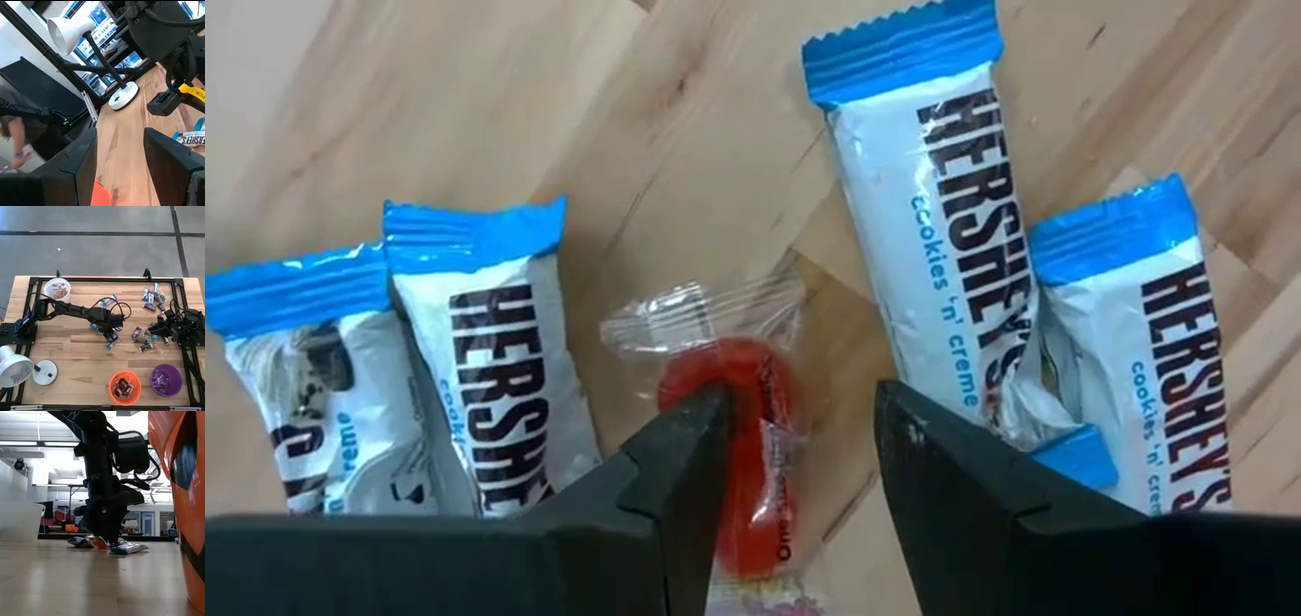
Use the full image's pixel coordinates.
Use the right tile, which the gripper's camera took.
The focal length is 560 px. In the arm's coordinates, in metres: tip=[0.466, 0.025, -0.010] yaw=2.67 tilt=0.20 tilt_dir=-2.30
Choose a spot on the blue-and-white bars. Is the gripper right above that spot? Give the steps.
Blue-and-white bars: pixel (933, 191)
Where the gripper would land: (808, 409)
Offset right in the picture ≈ 0.018 m
Offset up in the picture ≈ 0.042 m
Picture right, in the arm's axes = (cos(yaw), sin(yaw)) = (cos(2.67), sin(2.67)) = (-0.891, 0.454)
Picture up, in the arm's axes = (-sin(yaw), cos(yaw)) = (-0.454, -0.891)
Move = offset right × picture right + offset up × picture up = 0.018 × (-0.891, 0.454) + 0.042 × (-0.454, -0.891) = (-0.035, -0.029) m
Goal = tip + move = (0.466, 0.025) + (-0.035, -0.029) = (0.431, -0.004) m
Distance to move = √((-0.035)² + (-0.029)²) = 0.045 m
Lined up (within 0.02 m)? 0.045 ≥ 0.02, so no
